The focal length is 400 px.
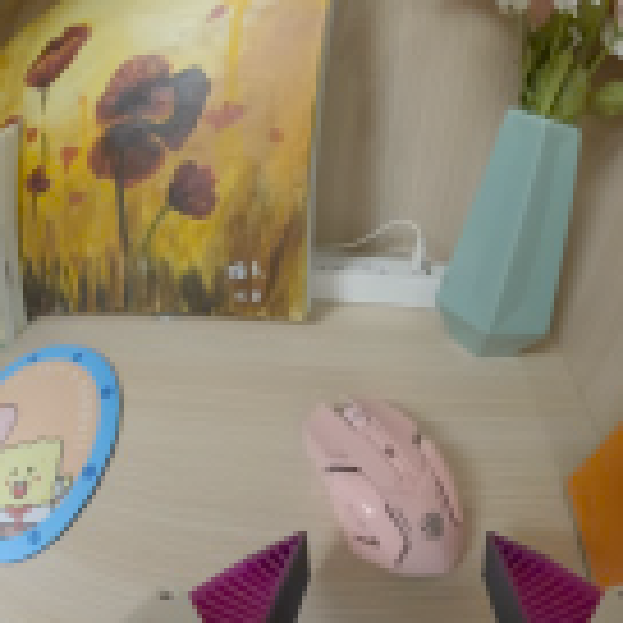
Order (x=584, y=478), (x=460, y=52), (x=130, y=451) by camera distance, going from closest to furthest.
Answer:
1. (x=584, y=478)
2. (x=130, y=451)
3. (x=460, y=52)

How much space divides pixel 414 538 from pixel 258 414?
0.14 m

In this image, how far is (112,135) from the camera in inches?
11.57

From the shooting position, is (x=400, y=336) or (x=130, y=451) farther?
(x=400, y=336)

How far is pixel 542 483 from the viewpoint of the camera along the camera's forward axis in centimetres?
21.2

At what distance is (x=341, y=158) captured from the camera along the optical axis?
0.37 m

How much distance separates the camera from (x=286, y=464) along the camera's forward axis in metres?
0.23

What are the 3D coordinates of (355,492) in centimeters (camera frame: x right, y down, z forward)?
(2.0, 8.9, 18.4)

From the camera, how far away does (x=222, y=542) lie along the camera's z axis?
19.2 centimetres

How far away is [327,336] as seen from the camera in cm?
33.8

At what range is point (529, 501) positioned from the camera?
202mm

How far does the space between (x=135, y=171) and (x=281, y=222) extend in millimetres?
141

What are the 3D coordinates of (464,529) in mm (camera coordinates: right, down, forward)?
(85, 123, 192)

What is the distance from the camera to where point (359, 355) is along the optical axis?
0.32 m

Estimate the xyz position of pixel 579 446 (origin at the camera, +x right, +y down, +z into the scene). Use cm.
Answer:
(19.4, 9.4, 23.3)

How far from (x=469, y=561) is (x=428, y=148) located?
0.35 meters

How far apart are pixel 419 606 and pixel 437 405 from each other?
14.8 cm

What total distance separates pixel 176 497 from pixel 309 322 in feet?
0.62

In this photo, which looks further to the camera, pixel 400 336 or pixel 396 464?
pixel 400 336

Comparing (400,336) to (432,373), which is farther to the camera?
(400,336)

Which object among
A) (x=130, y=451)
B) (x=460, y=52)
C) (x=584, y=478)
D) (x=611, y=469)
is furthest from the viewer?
(x=460, y=52)

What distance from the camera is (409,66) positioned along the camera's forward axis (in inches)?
12.30

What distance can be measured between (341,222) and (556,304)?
22.9cm
